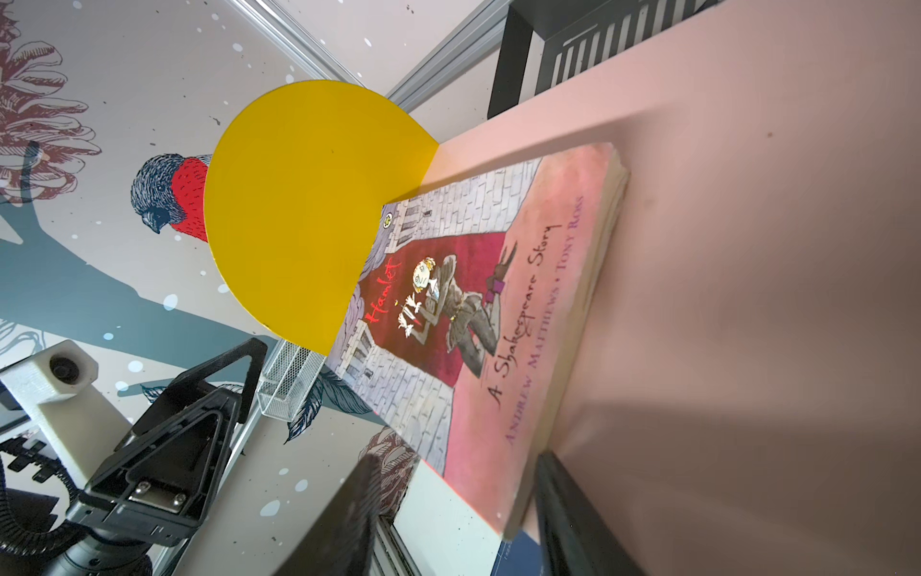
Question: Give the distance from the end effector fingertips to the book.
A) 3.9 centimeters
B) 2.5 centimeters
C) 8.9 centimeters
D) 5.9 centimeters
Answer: D

